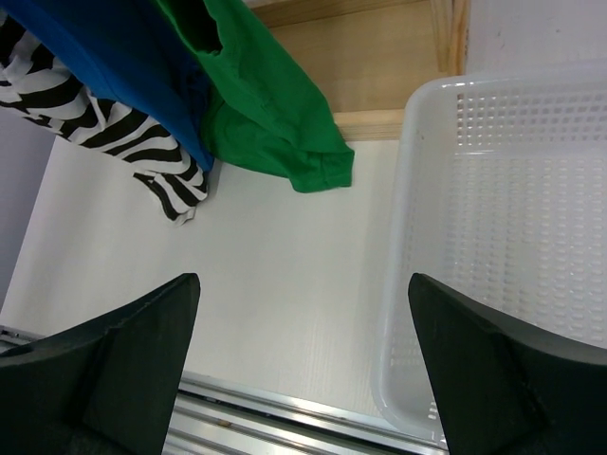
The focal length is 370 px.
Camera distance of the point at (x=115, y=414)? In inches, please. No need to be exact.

3 in, roughly.

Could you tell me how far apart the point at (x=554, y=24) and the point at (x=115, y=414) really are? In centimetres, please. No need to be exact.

My estimate is 60 cm.

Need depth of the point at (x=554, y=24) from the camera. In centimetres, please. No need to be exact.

About 46 cm from the camera.

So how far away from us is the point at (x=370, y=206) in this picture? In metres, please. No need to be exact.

The point at (x=370, y=206) sits about 0.49 m away.

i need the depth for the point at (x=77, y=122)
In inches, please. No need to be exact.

I'd estimate 17 in.

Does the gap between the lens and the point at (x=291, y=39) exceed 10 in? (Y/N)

Y.

